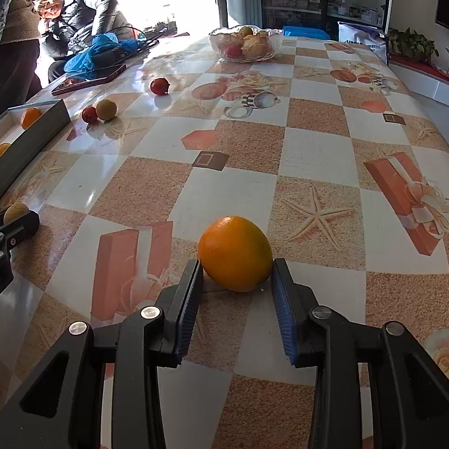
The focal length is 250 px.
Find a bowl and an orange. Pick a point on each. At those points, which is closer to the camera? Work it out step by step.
Bowl: pixel (228, 44), depth ≈ 32.1 cm
Orange: pixel (234, 251), depth ≈ 10.3 cm
Depths: 10.3 < 32.1
Closer to the camera: orange
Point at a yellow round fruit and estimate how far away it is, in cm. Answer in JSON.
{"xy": [106, 109], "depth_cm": 23.7}
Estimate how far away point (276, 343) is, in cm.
10.3
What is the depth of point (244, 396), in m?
0.09
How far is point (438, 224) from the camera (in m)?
0.13
